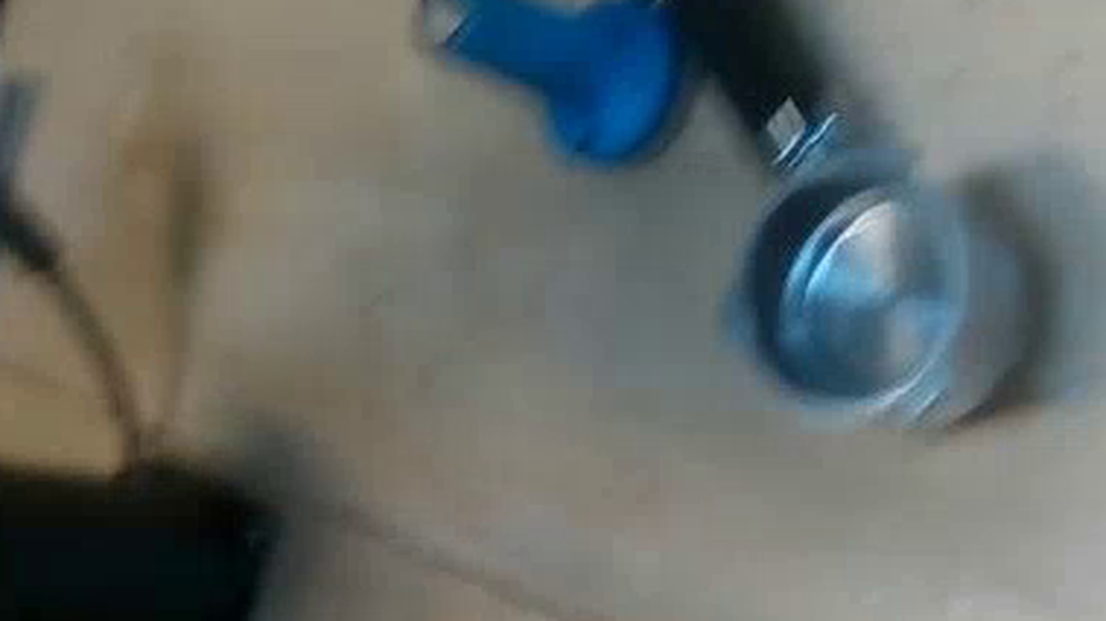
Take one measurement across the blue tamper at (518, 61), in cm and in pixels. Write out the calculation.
Real span ~ 7.3 cm
Edges: (422, 44), (686, 92)
Span in the image = sqrt((686 - 422)**2 + (92 - 44)**2) = 268 px
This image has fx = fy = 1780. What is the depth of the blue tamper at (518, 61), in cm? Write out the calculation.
Distance = focal length * real span / span in the image = 1780 * 7.3 / 268 = 48.5 cm
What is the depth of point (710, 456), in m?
0.455
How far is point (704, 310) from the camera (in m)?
0.467
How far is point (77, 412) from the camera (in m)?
0.686
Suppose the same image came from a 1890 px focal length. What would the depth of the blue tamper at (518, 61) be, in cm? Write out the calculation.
Distance = focal length * real span / span in the image = 1890 * 7.3 / 268 = 51.5 cm
